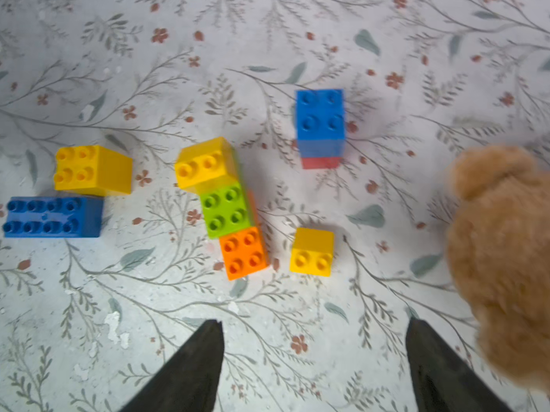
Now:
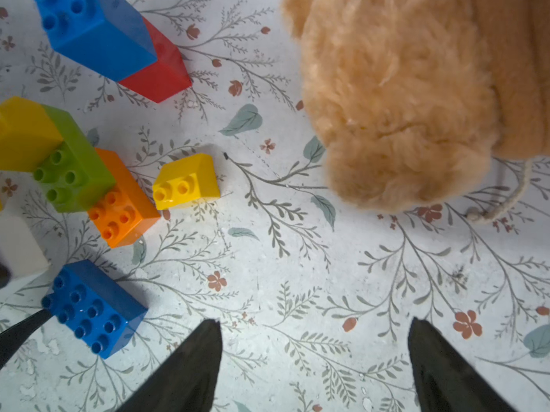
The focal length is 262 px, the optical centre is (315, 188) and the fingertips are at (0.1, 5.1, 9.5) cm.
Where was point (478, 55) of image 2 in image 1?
out of view
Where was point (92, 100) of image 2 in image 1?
[247, 140]
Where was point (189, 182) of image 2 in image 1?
[327, 261]
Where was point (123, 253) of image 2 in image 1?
[224, 282]
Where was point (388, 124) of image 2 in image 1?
out of view
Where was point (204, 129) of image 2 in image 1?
[334, 208]
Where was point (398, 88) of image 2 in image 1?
out of view
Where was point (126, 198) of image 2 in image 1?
[258, 244]
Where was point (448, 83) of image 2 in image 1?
out of view
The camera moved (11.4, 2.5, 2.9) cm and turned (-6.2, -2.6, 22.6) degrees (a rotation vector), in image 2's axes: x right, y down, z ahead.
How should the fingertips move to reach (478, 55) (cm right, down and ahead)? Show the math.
Same point in image 1: out of view, so can't triangulate
Depth: about 9.2 cm
Right of the camera: about 5.7 cm
Down from the camera: about -4.4 cm
Offset = (right, down, depth) - fingertips = (5.7, -4.4, 9.2) - (0.1, 5.1, 9.5) = (5.6, -9.5, -0.3) cm
Between the fingers? no
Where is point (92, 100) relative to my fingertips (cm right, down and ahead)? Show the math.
Same point in image 1: (247, 140)
Lens distortion: small
With the camera's turn undone = (247, 140) rotated by (6.2, 2.6, -22.6) degrees = (239, 140)
Shift in x = 239 - 92 = 147 px
Pixels from centre = 239 - 315 = -76 px
Depth = (focal length * move right - pixels from centre * move ahead) / shift = (262 * 11.4 - (-76) * 2.9) / 147 = (2986.8 - (-220.4)) / 147 = 3207.2 / 147 = 21.8 cm
Right of the camera: about -18.7 cm
Down from the camera: about -6.8 cm
Offset = (right, down, depth) - fingertips = (-18.7, -6.8, 21.8) - (0.1, 5.1, 9.5) = (-18.8, -11.9, 12.3) cm
Between the fingers? no
